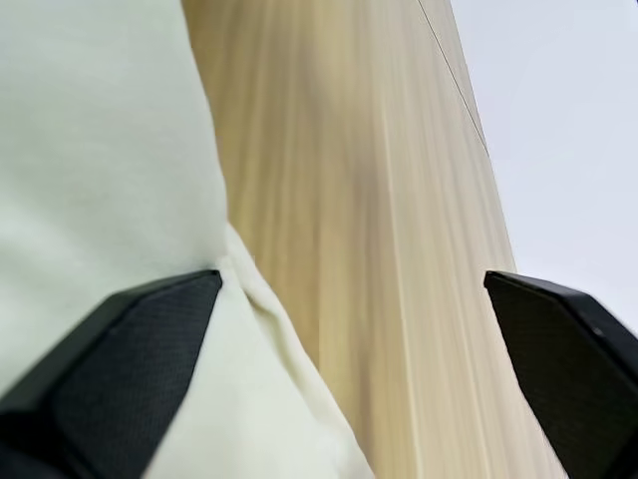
Prompt: What's the 3D distance pixel x=316, y=133 to pixel x=593, y=149?
Response: 53.9 cm

Prompt: Which lies at a shorter distance from the camera: pixel x=215, y=437 or pixel x=388, y=311?
Response: pixel x=215, y=437

Prompt: For this image, determine the depth of pixel x=204, y=417.
Response: 10.5 cm

Prompt: What's the camera depth reading for pixel x=316, y=133?
Response: 19.5 cm

Prompt: How far does pixel x=387, y=169 lie from the point of view of this shot?
Response: 26.1 cm

